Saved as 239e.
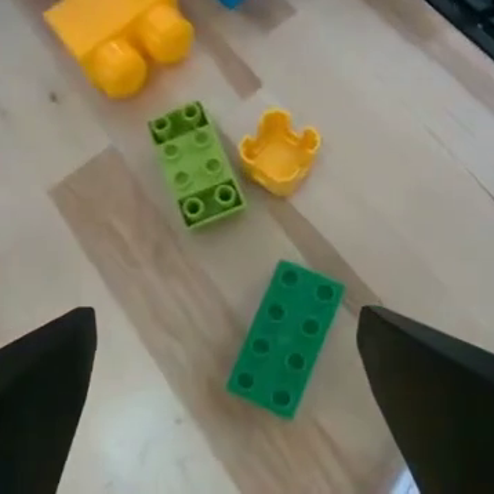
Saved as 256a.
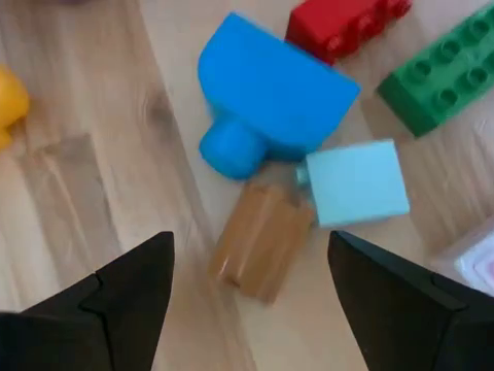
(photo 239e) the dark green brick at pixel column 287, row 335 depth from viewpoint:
19.4 centimetres
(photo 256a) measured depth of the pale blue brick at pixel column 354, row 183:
14.0 centimetres
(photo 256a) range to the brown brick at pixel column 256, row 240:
12.6 centimetres
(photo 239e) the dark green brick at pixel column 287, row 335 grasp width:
3.1 centimetres
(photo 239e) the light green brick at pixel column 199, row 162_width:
3.2 centimetres
